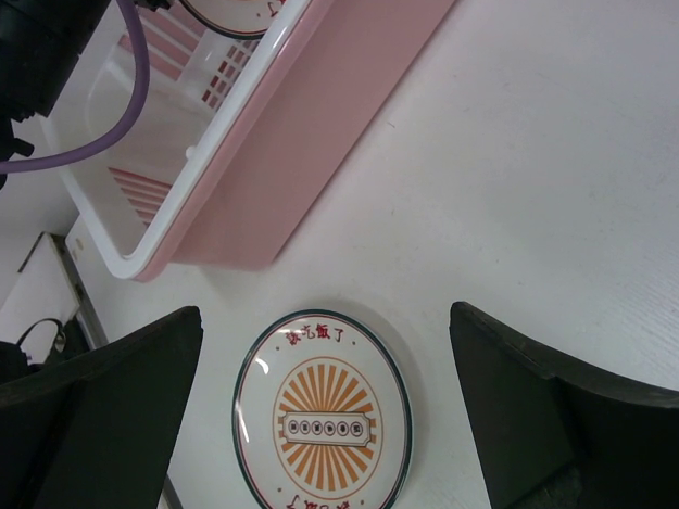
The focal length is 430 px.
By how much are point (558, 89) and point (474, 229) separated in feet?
0.383

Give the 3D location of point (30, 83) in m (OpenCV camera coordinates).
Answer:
(-0.192, -0.107, 0.265)

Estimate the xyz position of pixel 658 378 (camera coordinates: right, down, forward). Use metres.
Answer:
(0.184, 0.072, 0.244)

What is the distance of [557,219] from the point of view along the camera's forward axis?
0.291 meters

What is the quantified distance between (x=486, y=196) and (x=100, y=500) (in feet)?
0.981

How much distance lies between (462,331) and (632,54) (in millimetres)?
271

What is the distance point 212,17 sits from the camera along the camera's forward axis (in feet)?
1.645

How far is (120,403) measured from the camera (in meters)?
0.094

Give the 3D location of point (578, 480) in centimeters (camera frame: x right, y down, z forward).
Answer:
(3.9, 3.7, 6.9)

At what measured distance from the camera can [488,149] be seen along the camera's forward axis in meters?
0.328

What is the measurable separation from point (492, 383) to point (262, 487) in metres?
0.325

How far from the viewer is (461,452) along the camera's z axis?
29.5 centimetres

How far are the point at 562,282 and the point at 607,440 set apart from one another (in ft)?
0.806

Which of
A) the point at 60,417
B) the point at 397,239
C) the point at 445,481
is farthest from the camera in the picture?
the point at 397,239

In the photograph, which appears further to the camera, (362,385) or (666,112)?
(362,385)

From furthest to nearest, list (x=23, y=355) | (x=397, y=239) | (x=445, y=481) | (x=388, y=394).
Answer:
1. (x=23, y=355)
2. (x=397, y=239)
3. (x=388, y=394)
4. (x=445, y=481)

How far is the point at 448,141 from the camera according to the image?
348mm

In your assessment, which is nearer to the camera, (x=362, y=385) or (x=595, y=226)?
(x=595, y=226)

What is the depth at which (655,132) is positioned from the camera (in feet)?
0.885

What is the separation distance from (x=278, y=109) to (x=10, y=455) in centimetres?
26.5

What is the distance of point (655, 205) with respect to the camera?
26.2 centimetres

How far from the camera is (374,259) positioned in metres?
0.363

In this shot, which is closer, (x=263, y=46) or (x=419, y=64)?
(x=263, y=46)
